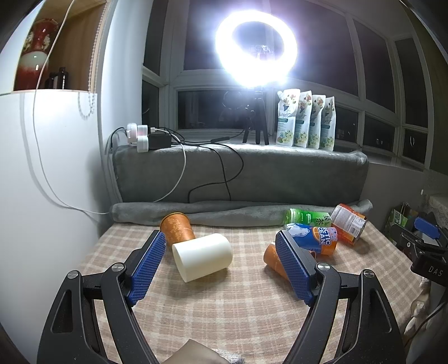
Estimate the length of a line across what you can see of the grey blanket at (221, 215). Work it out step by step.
Actual size ~ 6.9 cm
Endpoints: (221, 226), (222, 201)
Apparent size = sqrt((222 - 221)**2 + (226 - 201)**2) = 25 px
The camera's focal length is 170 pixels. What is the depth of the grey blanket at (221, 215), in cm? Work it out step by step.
Depth = focal length * actual size / apparent size = 170 * 6.9 / 25 = 46.9 cm
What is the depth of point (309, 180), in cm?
45.8
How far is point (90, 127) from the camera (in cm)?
36.8
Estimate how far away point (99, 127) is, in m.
0.409
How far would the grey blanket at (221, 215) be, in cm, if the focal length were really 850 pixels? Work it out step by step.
Depth = focal length * actual size / apparent size = 850 * 6.9 / 25 = 234.6 cm
